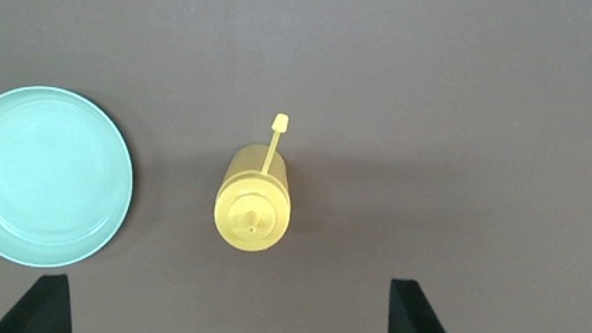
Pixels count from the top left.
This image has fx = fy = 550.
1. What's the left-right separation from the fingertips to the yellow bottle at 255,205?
right: 0.001 m
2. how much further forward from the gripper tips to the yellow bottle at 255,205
0.263 m
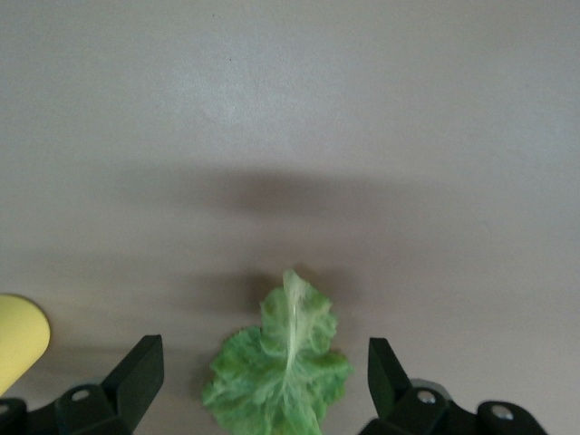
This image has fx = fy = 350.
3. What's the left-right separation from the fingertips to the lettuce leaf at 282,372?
right: 0.004 m
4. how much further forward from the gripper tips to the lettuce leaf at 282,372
0.110 m
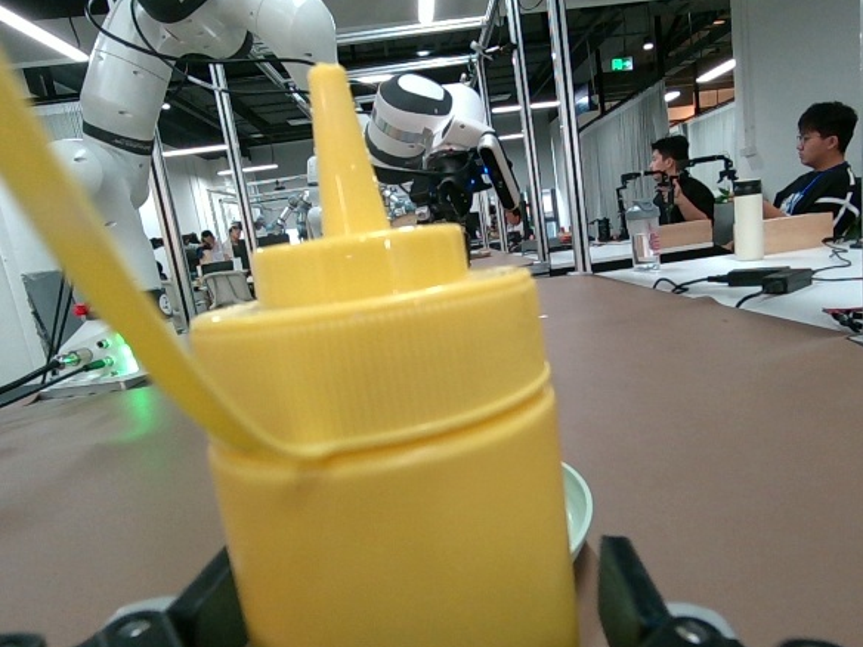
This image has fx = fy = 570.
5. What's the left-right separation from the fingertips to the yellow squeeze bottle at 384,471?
left: 0.005 m
